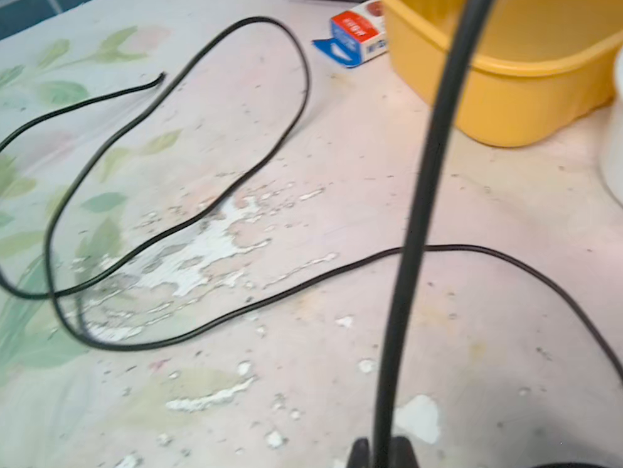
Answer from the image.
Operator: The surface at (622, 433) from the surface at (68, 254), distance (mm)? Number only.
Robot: 295
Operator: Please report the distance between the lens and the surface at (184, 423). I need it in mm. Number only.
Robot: 202
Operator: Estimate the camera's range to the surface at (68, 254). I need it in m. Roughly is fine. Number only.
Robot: 0.27
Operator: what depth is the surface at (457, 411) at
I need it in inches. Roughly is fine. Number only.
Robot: 7
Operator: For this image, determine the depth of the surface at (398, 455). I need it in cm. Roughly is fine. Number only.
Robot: 9
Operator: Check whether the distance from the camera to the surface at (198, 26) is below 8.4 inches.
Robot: no
